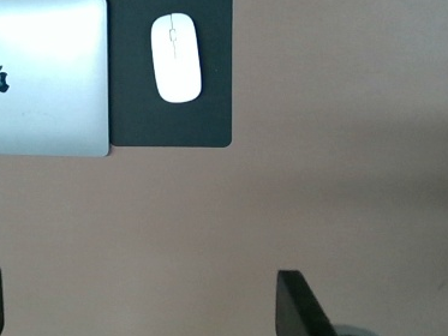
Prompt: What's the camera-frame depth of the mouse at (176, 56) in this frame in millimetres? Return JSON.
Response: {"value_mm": 589}

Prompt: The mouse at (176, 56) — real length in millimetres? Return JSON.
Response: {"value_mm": 113}

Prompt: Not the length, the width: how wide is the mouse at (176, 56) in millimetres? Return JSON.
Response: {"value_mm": 58}

